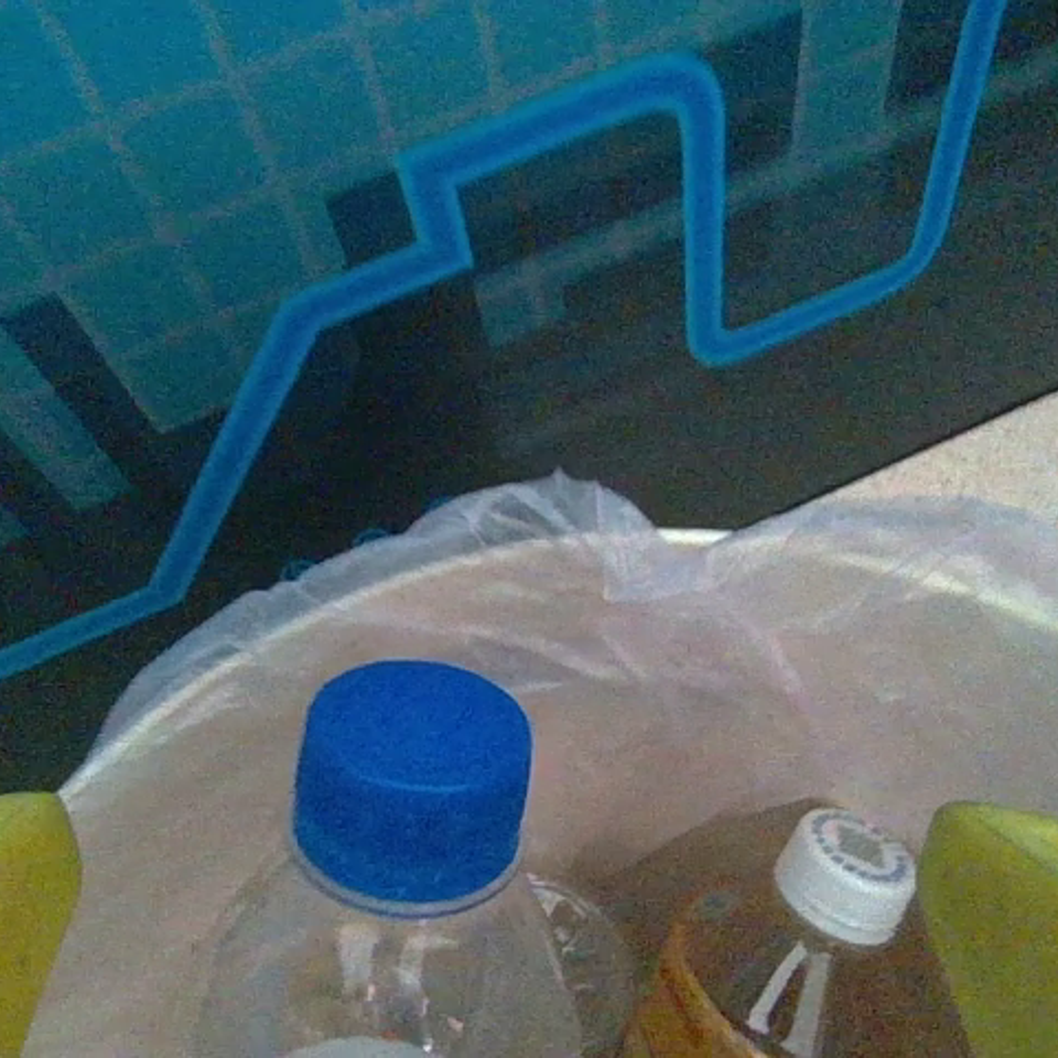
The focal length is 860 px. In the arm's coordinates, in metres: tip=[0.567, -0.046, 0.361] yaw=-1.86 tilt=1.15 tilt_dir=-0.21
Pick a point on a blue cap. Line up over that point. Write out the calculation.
Blue cap: pixel (413, 783)
Going straight down, the gripper lands at: (537, 923)
Gap right in the image ≈ -0.011 m
Gap up in the image ≈ 0.010 m
Image right, in the arm's axes = (cos(yaw), sin(yaw)) = (cos(-1.86), sin(-1.86)) = (-0.285, -0.958)
Image up, in the arm's axes = (-sin(yaw), cos(yaw)) = (0.958, -0.285)
Move = gap right × image right + gap up × image up = -0.011 × (-0.285, -0.958) + 0.010 × (0.958, -0.285) = (0.013, 0.008) m
Goal = tip + move = (0.567, -0.046) + (0.013, 0.008) = (0.580, -0.038) m
Distance to move = √(0.013² + 0.008²) = 0.015 m
Lined up before the move (within 0.02 m)? 0.015 < 0.02, so yes
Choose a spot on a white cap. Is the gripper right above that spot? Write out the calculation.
White cap: pixel (843, 871)
Going straight down, the gripper lands at: (537, 923)
Gap right in the image ≈ 0.063 m
Gap up in the image ≈ 0.034 m
Image right, in the arm's axes = (cos(yaw), sin(yaw)) = (cos(-1.86), sin(-1.86)) = (-0.285, -0.958)
Image up, in the arm's axes = (-sin(yaw), cos(yaw)) = (0.958, -0.285)
Move = gap right × image right + gap up × image up = 0.063 × (-0.285, -0.958) + 0.034 × (0.958, -0.285) = (0.015, -0.070) m
Goal = tip + move = (0.567, -0.046) + (0.015, -0.070) = (0.582, -0.116) m
Distance to move = √(0.015² + (-0.070)²) = 0.072 m
Lined up (within 0.02 m)? 0.072 ≥ 0.02, so no
